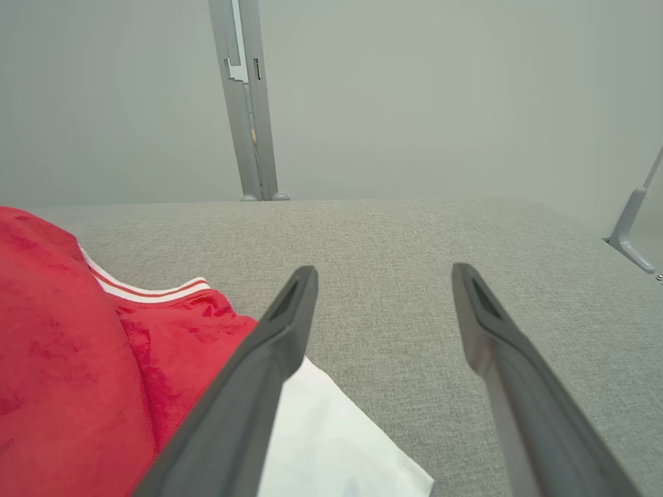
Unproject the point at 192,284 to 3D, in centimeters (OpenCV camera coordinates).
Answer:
(-10.8, 2.8, 27.9)

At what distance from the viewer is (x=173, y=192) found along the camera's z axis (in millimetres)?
761

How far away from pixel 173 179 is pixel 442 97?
58.0cm

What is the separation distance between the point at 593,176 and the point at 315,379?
0.911 m

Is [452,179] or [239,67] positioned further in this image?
[452,179]

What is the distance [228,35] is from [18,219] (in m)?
0.496

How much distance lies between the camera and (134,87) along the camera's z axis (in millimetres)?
648

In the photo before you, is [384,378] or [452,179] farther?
[452,179]

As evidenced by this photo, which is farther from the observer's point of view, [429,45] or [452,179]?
[452,179]

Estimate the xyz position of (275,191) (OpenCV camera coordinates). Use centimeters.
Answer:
(-12.3, -12.6, 77.9)

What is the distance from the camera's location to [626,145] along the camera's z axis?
0.738 m

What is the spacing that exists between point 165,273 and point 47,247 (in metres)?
0.080

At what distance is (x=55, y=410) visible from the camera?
17.5cm

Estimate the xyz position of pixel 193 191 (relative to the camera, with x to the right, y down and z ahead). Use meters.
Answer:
(-0.293, -0.121, 0.762)

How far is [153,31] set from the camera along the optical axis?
603 mm

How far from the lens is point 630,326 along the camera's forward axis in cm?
24.8

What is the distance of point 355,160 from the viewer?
0.743 metres

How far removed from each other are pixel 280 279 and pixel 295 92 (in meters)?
0.496

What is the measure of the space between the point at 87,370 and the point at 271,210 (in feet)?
0.871

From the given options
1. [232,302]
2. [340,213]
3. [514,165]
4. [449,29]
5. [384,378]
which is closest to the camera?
[384,378]

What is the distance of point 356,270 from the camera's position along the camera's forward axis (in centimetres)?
30.6

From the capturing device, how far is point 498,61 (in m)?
0.640

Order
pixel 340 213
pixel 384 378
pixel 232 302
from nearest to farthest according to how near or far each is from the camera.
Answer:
pixel 384 378, pixel 232 302, pixel 340 213
